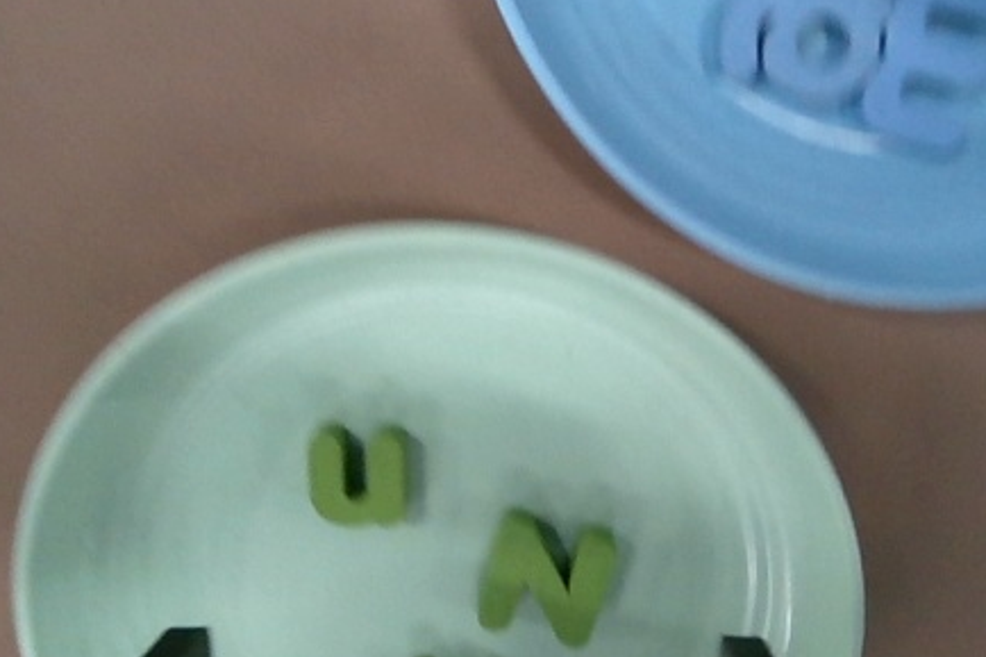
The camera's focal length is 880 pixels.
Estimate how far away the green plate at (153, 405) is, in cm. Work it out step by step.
Physical size: about 19.0 cm
Edges: (14, 552), (857, 552)
Apparent size = 857 - 14 = 843 px
Depth = focal length * physical size / apparent size = 880 * 19.0 / 843 = 19.8 cm
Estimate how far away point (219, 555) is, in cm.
22.1
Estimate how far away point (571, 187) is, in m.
0.200
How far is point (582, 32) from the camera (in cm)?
17.6
